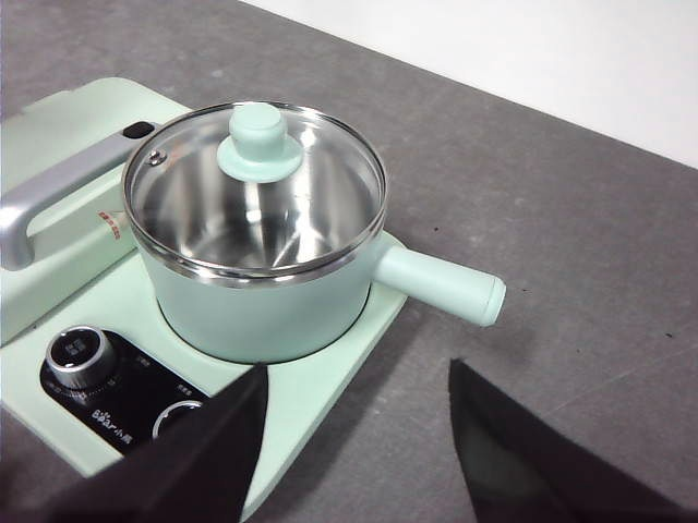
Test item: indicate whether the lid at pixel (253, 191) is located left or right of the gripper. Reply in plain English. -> Compared with the jaws, the lid at pixel (253, 191) is off to the left.
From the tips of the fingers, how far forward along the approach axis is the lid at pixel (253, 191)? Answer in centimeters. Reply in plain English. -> Only counting the approach direction, the lid at pixel (253, 191) is forward of the fingertip plane by 17.9 centimeters.
